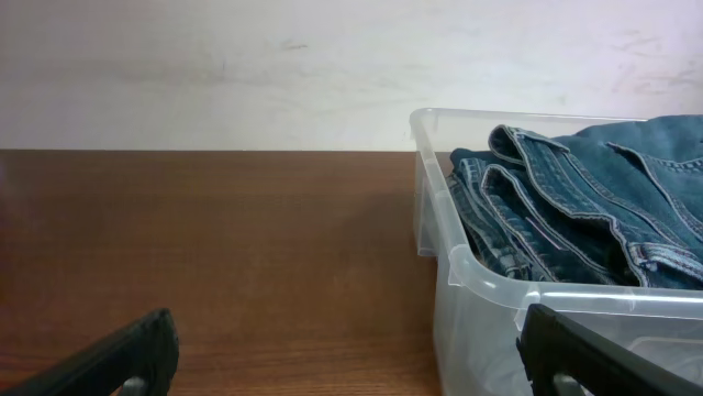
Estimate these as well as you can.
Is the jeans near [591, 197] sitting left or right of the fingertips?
Right, judging by the image.
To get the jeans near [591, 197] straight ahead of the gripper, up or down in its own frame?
Move down.
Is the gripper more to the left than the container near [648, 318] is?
yes
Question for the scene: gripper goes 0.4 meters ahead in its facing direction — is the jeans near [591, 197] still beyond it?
no
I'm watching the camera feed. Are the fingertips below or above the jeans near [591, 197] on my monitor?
The fingertips appear below the jeans near [591, 197] in the photo.
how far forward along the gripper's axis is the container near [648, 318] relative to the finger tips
About 2.1 inches along the axis.
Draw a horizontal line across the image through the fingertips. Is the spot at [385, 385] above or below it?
In the image, the spot at [385, 385] is below the fingertips.
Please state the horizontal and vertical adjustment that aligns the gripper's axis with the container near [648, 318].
Move 5.5 inches right and 2.0 inches down.
